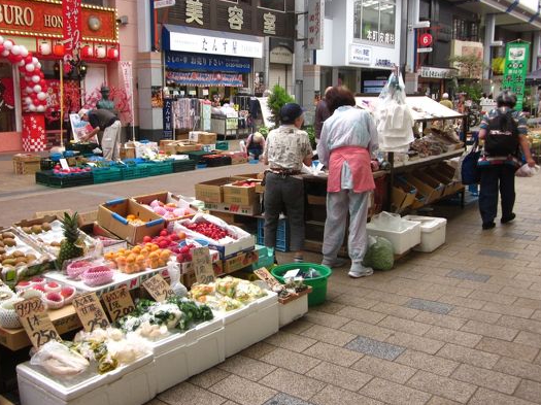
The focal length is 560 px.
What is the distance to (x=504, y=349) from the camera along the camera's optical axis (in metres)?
4.18

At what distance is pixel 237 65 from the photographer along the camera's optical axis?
21372mm

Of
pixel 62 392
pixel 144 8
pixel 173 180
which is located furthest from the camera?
pixel 144 8

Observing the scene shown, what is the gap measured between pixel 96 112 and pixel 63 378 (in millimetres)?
9819

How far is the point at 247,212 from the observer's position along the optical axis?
6.94 m

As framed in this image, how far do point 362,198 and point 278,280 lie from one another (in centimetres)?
132

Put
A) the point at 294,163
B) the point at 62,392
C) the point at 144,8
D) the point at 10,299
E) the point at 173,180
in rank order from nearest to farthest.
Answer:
the point at 62,392 < the point at 10,299 < the point at 294,163 < the point at 173,180 < the point at 144,8

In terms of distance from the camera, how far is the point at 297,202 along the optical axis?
5.97 metres

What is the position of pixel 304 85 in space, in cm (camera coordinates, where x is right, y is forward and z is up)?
(144, 2391, 500)

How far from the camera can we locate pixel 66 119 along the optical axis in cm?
1618

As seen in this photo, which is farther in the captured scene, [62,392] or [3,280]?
[3,280]

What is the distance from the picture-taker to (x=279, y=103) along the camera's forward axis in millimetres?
13343

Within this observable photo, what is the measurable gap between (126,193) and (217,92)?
444 inches

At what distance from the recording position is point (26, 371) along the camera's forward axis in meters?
3.24

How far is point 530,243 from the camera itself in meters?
7.24

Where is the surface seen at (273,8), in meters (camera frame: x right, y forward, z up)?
(0.12, 22.55, 7.80)

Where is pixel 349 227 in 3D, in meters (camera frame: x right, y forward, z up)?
(0.83, 5.92, -0.26)

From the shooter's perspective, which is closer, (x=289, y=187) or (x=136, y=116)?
(x=289, y=187)

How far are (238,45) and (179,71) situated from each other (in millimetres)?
2763

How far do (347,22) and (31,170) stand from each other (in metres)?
17.0

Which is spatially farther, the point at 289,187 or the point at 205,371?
the point at 289,187

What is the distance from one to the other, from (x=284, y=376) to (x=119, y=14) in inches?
619

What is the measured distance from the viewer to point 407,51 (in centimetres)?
3037
